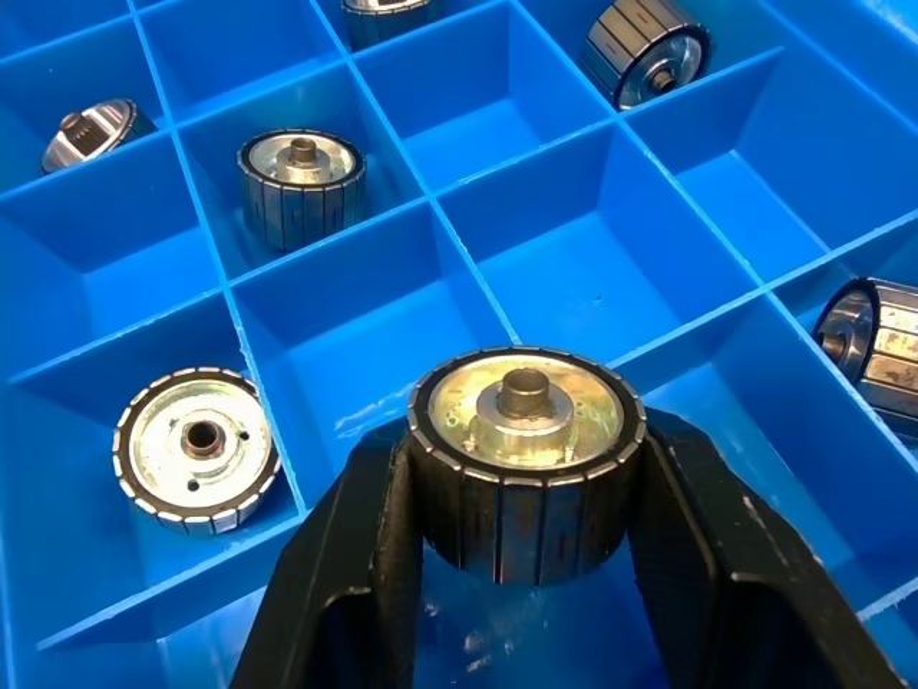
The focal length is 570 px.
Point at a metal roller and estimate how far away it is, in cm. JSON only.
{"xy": [527, 437], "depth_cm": 8.4}
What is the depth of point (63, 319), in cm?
15.0
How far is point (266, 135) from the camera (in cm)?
15.9
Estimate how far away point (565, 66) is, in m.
0.153
